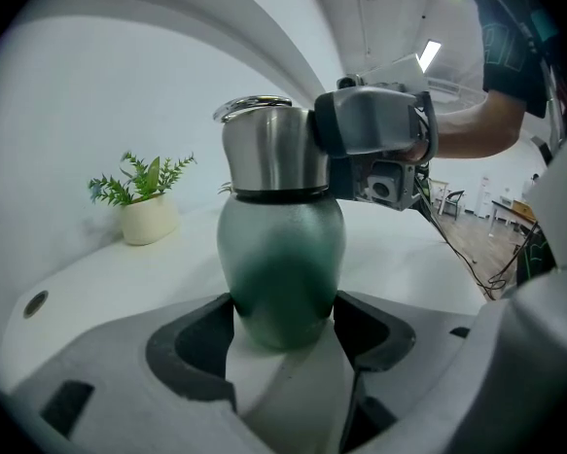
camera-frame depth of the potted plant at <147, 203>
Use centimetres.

20

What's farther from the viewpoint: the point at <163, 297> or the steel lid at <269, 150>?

point at <163, 297>

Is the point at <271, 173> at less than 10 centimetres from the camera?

yep

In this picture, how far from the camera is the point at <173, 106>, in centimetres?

27

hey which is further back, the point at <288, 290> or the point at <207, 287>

point at <207, 287>

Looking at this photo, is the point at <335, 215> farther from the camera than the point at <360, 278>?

nope

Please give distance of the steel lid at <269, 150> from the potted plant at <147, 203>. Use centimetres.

29

